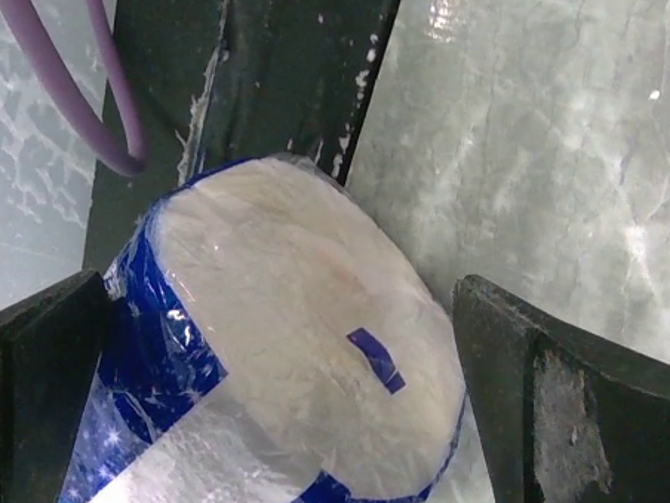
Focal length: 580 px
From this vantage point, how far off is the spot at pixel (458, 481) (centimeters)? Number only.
22.3
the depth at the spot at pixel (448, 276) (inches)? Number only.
8.0
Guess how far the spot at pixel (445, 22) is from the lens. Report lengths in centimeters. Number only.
18.3
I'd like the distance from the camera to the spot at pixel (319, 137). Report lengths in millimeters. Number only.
211
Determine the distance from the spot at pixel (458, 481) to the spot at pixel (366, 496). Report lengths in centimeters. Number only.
10.2
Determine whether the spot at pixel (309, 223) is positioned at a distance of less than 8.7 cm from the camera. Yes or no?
No
